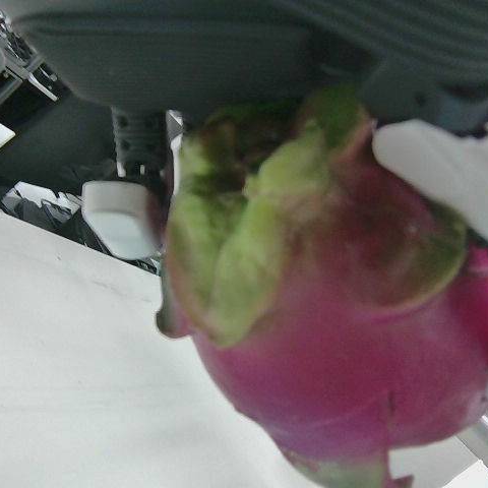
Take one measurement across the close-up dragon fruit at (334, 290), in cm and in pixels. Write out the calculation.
Physical span: about 9.3 cm
Opposite edges: (188, 136), (464, 427)
Apparent span = sqrt((464 - 188)^2 + (427 - 136)^2) = 401 px
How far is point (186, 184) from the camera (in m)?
0.102
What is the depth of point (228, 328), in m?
0.098
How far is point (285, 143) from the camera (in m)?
0.092
